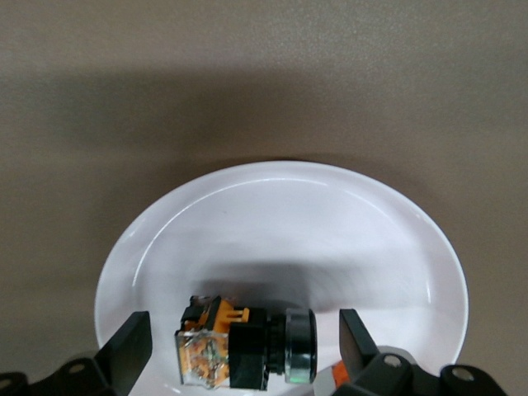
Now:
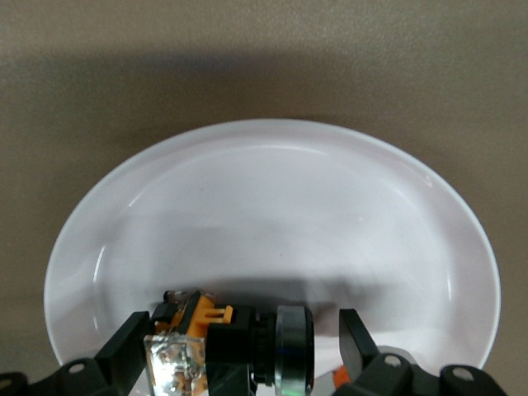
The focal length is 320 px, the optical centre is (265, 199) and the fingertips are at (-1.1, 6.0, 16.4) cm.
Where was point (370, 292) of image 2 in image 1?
[362, 292]
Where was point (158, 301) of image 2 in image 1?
[187, 304]
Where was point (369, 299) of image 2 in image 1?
[361, 298]
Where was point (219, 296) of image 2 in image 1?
[237, 300]
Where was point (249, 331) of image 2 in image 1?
[263, 329]
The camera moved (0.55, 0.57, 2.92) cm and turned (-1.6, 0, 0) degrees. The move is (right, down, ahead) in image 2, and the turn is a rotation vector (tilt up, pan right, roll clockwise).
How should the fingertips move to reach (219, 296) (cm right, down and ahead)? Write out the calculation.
Same point in image 1: (237, 300)
Lens distortion: small
With the camera's turn undone = (237, 300) rotated by (1.6, 0, 0) degrees = (237, 290)
Shift in x = 237 - 219 = 18 px
Pixels from centre = 237 - 265 = -28 px
Depth = (focal length · move right - pixels from centre · move ahead) / shift = (320 · 0.55 - (-28) · 2.92) / 18 = (176 - (-81.76)) / 18 = 257.76 / 18 = 14.3 cm
Right of the camera = (x - centre x) · depth / focal length = (219 - 265) · 14.3 / 320 = -2.1 cm
Down from the camera = (y - centre y) · depth / focal length = (296 - 199) · 14.3 / 320 = 4.3 cm
From the fingertips = (right, down, depth) - fingertips = (-2.1, 4.3, 14.3) - (-1.1, 6.0, 16.4) = (-1.0, -1.7, -2.1) cm
Between the fingers? no
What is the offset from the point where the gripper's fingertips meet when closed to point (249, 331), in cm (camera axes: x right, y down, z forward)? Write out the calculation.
Same point in image 1: (263, 329)
Lens distortion: small
With the camera's turn undone = (263, 329) rotated by (1.6, 0, 0) degrees = (263, 319)
Shift in x = 263 - 249 = 14 px
Pixels from centre = 263 - 265 = -2 px
Depth = (focal length · move right - pixels from centre · move ahead) / shift = (320 · 0.55 - (-2) · 2.92) / 14 = (176 - (-5.84)) / 14 = 181.84 / 14 = 13.0 cm
Right of the camera = (x - centre x) · depth / focal length = (249 - 265) · 13.0 / 320 = -0.7 cm
Down from the camera = (y - centre y) · depth / focal length = (331 - 199) · 13.0 / 320 = 5.4 cm
From the fingertips = (right, down, depth) - fingertips = (-0.7, 5.4, 13.0) - (-1.1, 6.0, 16.4) = (0.4, -0.6, -3.4) cm
Between the fingers? maybe
